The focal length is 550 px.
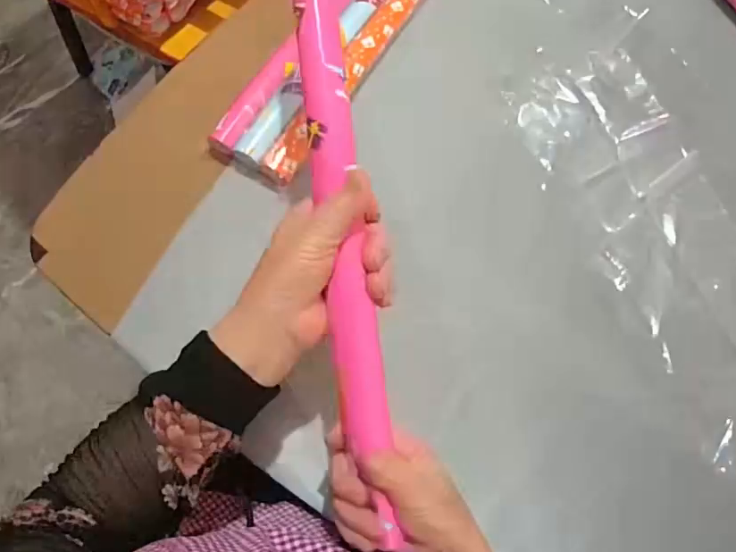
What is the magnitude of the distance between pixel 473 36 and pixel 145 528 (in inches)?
23.33

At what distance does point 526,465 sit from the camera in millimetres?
460

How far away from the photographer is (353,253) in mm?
349

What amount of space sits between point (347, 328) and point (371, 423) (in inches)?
2.51

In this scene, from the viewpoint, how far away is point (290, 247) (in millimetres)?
342

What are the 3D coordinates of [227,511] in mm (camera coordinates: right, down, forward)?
(-130, 217, 465)

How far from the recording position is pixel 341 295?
0.347 m

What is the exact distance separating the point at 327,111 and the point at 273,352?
0.162m

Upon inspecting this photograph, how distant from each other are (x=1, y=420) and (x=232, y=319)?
830mm

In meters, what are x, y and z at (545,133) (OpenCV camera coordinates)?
(0.186, -0.150, 0.544)

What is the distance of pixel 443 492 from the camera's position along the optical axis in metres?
0.356

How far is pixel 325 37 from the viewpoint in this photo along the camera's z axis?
14.01 inches

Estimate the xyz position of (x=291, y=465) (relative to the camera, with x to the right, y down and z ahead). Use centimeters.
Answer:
(-6.6, 16.2, 45.2)

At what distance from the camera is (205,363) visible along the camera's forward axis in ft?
1.159

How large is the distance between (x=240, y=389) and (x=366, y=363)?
8.8 centimetres

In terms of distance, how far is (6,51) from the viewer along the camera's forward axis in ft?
3.468

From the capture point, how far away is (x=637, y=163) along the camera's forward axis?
54.5 cm
